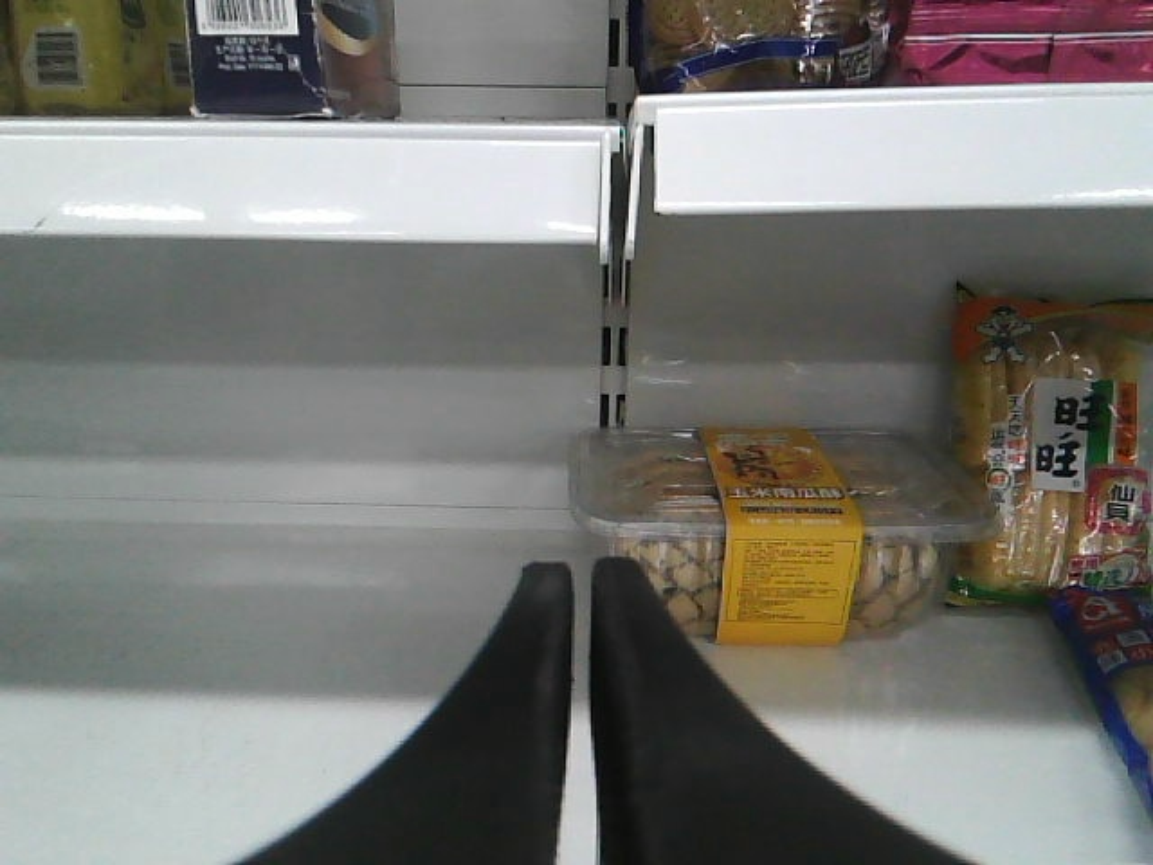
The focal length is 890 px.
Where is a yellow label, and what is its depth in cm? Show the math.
Position in the image: (779, 530)
Edge pixels: (724, 539), (863, 529)
Apparent span = sqrt((863 - 724)**2 + (539 - 529)**2) = 139 px
True span ~ 7.5 cm
Distance from the camera = focal length * true span / apparent span = 890 * 7.5 / 139 = 48.0 cm
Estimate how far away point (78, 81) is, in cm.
45.4
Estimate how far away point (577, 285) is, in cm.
61.4
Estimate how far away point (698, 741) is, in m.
0.075
